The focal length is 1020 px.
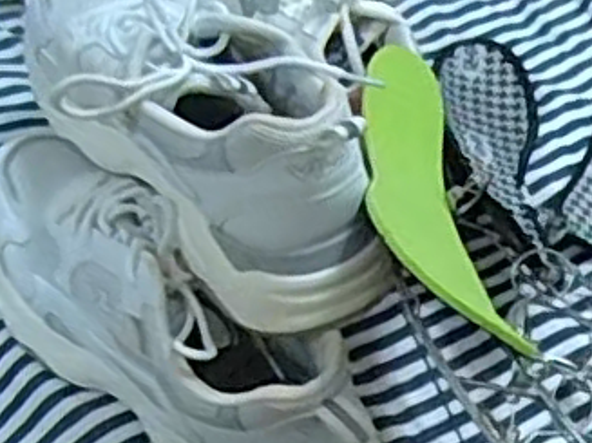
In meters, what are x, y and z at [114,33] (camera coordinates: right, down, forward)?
(-0.092, -0.095, 0.527)

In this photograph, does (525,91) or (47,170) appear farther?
(525,91)

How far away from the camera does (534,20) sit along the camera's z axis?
31.69 inches

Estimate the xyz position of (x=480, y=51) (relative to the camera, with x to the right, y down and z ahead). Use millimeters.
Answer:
(137, -126, 760)

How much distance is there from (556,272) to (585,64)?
0.219 m

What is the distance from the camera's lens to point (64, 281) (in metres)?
0.551

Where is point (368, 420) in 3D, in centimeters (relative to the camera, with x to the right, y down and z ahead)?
(4.0, 11.1, 56.5)

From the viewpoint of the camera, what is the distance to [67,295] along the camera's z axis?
546mm

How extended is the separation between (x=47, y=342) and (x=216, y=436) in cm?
13.3

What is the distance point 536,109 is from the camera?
0.734 m

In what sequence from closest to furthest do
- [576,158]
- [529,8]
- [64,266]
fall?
[64,266], [576,158], [529,8]

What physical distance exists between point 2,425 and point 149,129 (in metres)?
0.216

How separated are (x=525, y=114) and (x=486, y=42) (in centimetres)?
7.3

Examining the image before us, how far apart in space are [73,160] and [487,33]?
0.359m

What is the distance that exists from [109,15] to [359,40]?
18.3 cm

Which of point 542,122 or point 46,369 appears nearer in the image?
point 46,369

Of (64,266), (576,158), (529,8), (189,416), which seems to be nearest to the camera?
(189,416)

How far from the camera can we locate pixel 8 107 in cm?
67.4

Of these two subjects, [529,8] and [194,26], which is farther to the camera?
[529,8]

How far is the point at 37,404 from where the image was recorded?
57.9 cm

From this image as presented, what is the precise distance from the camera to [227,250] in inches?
18.99

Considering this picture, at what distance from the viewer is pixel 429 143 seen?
1.936ft

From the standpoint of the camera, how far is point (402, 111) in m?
0.590
